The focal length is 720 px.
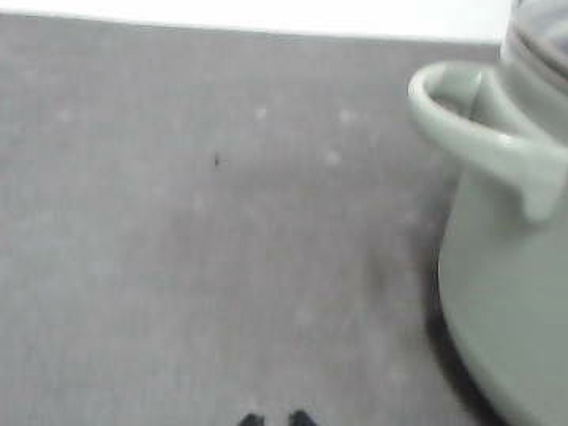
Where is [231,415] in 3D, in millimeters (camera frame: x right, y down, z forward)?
(-21, 81, 281)

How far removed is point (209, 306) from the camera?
0.342 m

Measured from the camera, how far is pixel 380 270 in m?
0.377

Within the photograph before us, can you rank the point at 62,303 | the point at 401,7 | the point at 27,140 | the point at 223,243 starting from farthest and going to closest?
the point at 401,7
the point at 27,140
the point at 223,243
the point at 62,303

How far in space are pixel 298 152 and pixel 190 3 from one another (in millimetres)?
295

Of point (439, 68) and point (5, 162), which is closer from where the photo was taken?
point (439, 68)

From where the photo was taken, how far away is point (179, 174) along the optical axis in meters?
0.455

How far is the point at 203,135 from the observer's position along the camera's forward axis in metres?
0.508

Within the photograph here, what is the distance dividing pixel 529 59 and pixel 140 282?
0.679 ft

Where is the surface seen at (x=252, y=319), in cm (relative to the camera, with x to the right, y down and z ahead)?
(-1.5, 5.0, 33.5)

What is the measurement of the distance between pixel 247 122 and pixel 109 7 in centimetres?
27.0

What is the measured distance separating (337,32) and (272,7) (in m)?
0.069

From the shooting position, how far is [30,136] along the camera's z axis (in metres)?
0.486

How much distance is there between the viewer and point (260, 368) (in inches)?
12.07

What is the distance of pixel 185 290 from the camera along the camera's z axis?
1.151 ft

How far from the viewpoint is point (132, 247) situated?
1.247 ft

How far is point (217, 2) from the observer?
0.718 meters

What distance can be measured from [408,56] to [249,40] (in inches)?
6.05

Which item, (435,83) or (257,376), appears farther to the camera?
(257,376)

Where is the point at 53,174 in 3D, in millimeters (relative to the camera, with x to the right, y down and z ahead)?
(-141, -23, 443)

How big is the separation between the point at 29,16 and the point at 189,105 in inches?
10.53

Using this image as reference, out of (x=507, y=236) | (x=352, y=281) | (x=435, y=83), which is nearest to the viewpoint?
(x=507, y=236)

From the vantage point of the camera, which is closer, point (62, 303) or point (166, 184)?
point (62, 303)
